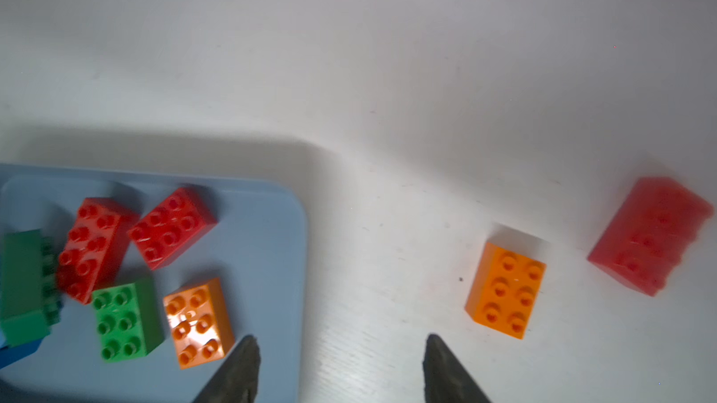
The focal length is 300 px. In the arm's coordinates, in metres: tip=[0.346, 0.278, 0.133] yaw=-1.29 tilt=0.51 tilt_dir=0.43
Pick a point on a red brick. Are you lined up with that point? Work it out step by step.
Red brick: pixel (651, 235)
Going straight down, the gripper lands at: (352, 264)
Error right in the image ≈ 0.184 m
Error up in the image ≈ 0.025 m
Image right, in the arm's axes = (cos(yaw), sin(yaw)) = (cos(-1.29), sin(-1.29)) = (0.277, -0.961)
Image up, in the arm's axes = (-sin(yaw), cos(yaw)) = (0.961, 0.277)
Move = error right × image right + error up × image up = 0.184 × (0.277, -0.961) + 0.025 × (0.961, 0.277) = (0.075, -0.170) m
Goal = tip + move = (0.346, 0.278) + (0.075, -0.170) = (0.421, 0.108) m
Length of the move = √(0.075² + (-0.170)²) = 0.186 m
Lined up (within 0.02 m)? 0.186 ≥ 0.02, so no
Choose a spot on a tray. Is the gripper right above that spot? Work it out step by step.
Tray: pixel (263, 239)
Going straight down, the gripper lands at: (352, 264)
Error right in the image ≈ -0.065 m
Error up in the image ≈ 0.016 m
Image right, in the arm's axes = (cos(yaw), sin(yaw)) = (cos(-1.29), sin(-1.29)) = (0.277, -0.961)
Image up, in the arm's axes = (-sin(yaw), cos(yaw)) = (0.961, 0.277)
Move = error right × image right + error up × image up = -0.065 × (0.277, -0.961) + 0.016 × (0.961, 0.277) = (-0.003, 0.067) m
Goal = tip + move = (0.346, 0.278) + (-0.003, 0.067) = (0.343, 0.345) m
Length of the move = √((-0.003)² + 0.067²) = 0.067 m
Lined up (within 0.02 m)? 0.067 ≥ 0.02, so no
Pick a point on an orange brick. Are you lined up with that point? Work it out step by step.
Orange brick: pixel (506, 290)
Going straight down, the gripper lands at: (352, 264)
Error right in the image ≈ 0.098 m
Error up in the image ≈ -0.008 m
Image right, in the arm's axes = (cos(yaw), sin(yaw)) = (cos(-1.29), sin(-1.29)) = (0.277, -0.961)
Image up, in the arm's axes = (-sin(yaw), cos(yaw)) = (0.961, 0.277)
Move = error right × image right + error up × image up = 0.098 × (0.277, -0.961) + (-0.008) × (0.961, 0.277) = (0.019, -0.096) m
Goal = tip + move = (0.346, 0.278) + (0.019, -0.096) = (0.365, 0.182) m
Length of the move = √(0.019² + (-0.096)²) = 0.098 m
Lined up (within 0.02 m)? 0.098 ≥ 0.02, so no
